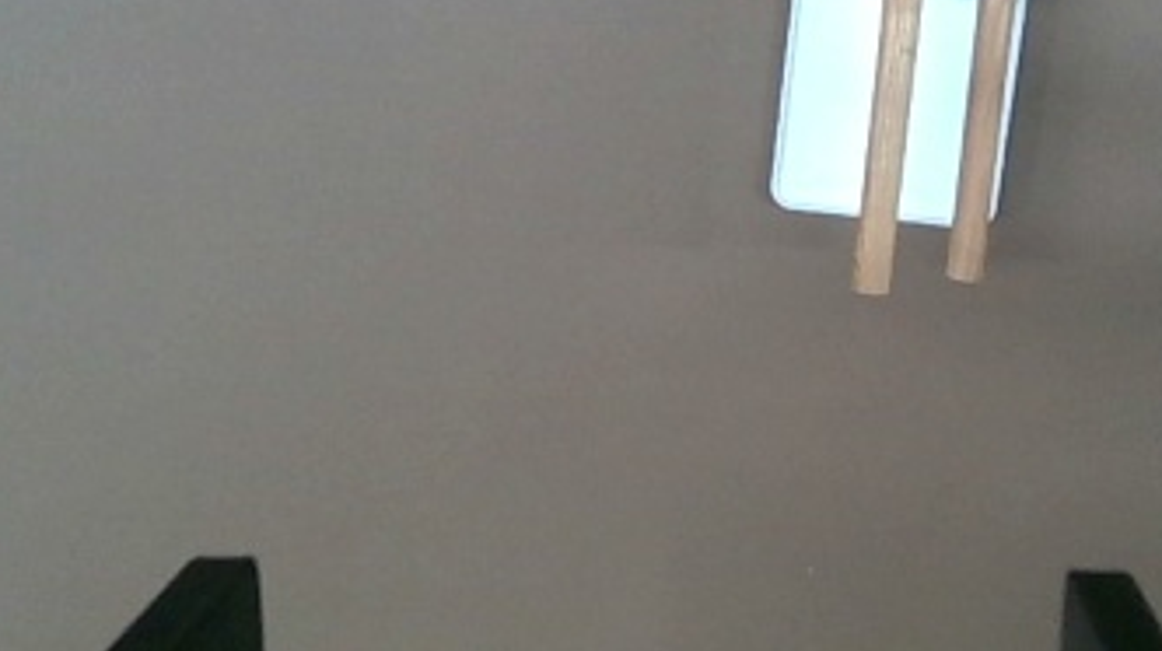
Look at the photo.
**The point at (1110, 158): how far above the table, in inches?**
0.0 inches

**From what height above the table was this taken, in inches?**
24.7 inches

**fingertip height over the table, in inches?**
18.8 inches

